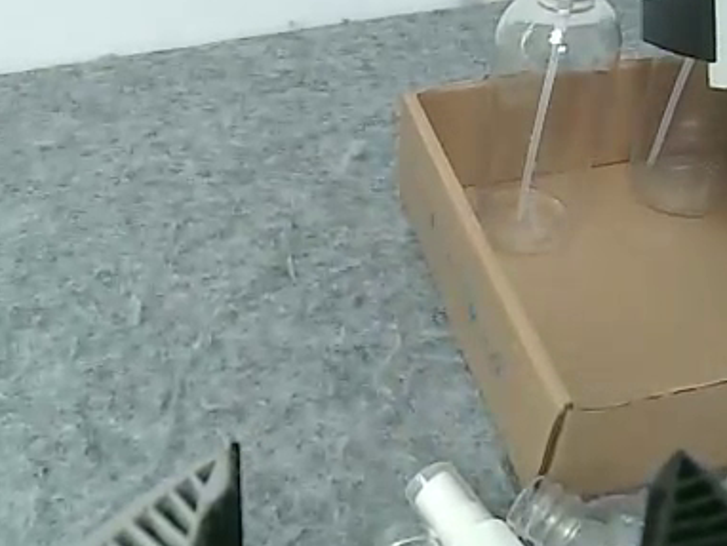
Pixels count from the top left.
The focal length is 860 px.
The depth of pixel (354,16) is 18.2 in.
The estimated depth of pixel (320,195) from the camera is 12.9 in.
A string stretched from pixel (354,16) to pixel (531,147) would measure 7.2 in.
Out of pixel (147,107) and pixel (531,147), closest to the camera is pixel (531,147).
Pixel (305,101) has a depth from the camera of 14.7 in.
